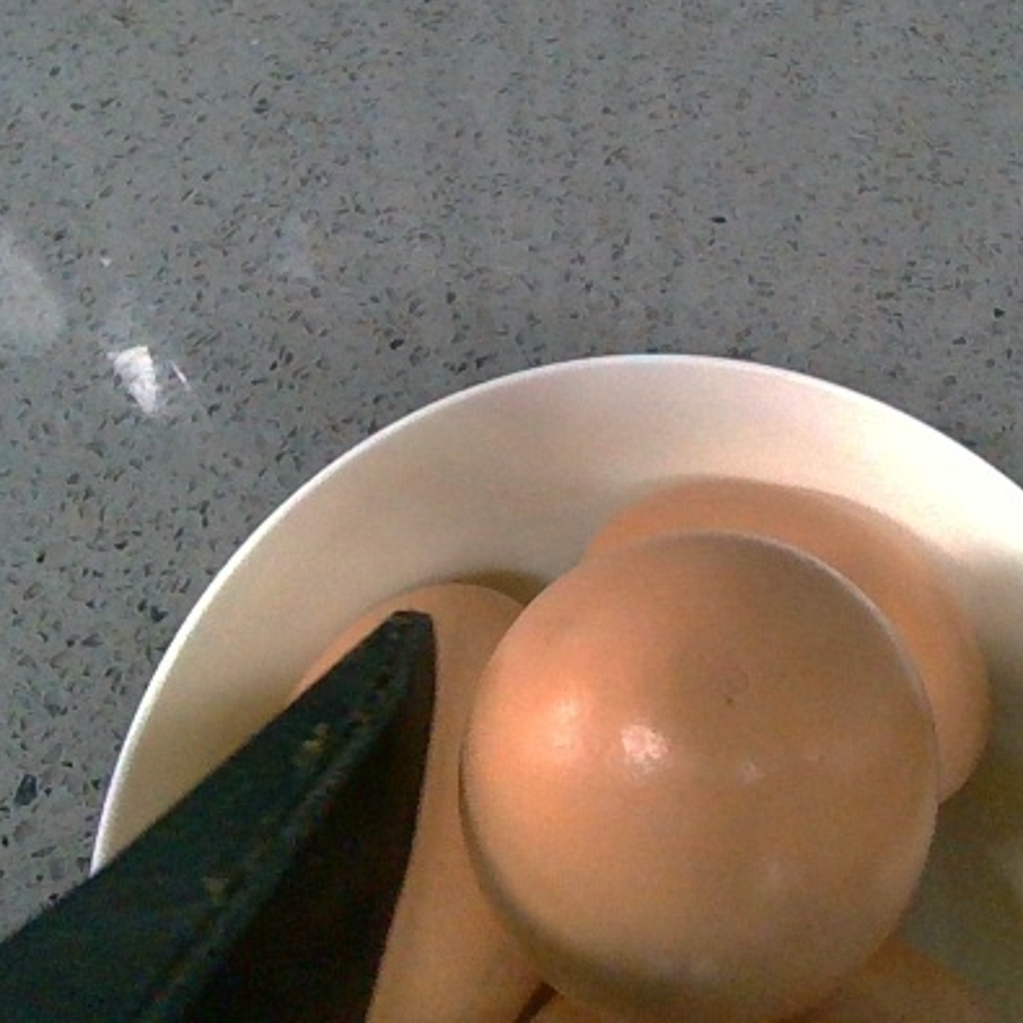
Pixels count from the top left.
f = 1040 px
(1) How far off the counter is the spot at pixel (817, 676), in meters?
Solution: 0.079m
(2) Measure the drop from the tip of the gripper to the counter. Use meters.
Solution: 0.062m
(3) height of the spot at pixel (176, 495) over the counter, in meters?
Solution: 0.000m
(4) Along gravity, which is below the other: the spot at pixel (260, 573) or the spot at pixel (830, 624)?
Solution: The spot at pixel (260, 573)
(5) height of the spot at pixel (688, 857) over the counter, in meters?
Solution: 0.076m
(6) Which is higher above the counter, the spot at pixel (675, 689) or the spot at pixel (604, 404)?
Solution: The spot at pixel (675, 689)
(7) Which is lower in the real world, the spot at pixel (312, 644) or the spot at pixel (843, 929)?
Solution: The spot at pixel (312, 644)
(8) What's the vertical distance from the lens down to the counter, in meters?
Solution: 0.157m
